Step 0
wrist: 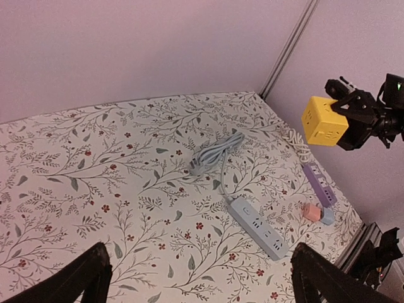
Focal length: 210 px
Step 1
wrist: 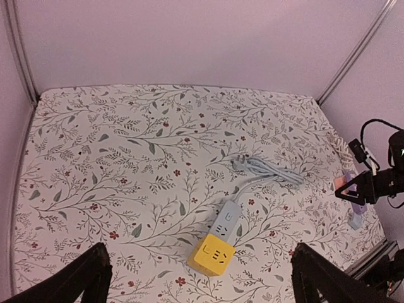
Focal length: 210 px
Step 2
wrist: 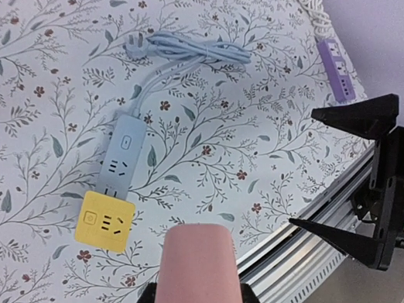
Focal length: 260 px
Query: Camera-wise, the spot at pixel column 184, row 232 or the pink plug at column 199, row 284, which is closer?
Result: The pink plug at column 199, row 284
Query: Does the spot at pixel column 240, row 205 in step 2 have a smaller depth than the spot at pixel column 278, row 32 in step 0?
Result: Yes
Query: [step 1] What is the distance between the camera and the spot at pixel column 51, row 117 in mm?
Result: 502mm
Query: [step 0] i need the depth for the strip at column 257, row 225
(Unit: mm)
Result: 442mm
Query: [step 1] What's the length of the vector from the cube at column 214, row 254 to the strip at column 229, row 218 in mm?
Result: 119mm
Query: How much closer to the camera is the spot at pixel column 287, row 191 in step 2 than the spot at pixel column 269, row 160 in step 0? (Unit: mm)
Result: 171mm
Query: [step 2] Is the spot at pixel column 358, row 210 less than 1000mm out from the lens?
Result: Yes
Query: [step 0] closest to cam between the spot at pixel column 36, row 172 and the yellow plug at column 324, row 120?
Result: The yellow plug at column 324, row 120
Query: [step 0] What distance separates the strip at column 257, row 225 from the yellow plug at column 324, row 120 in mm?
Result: 268mm
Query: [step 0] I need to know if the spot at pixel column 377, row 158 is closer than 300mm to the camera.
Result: No
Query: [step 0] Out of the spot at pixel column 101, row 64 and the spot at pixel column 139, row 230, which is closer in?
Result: The spot at pixel column 139, row 230
